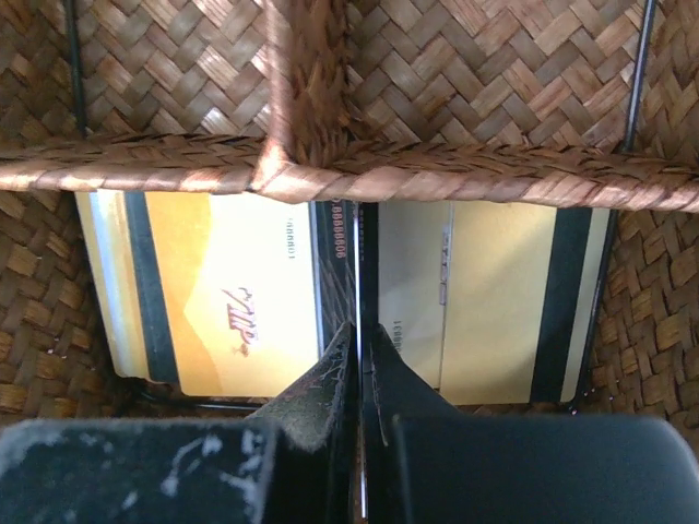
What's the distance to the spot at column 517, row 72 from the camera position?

approx. 146 mm

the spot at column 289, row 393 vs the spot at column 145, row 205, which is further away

the spot at column 145, row 205

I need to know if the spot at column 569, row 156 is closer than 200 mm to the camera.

yes

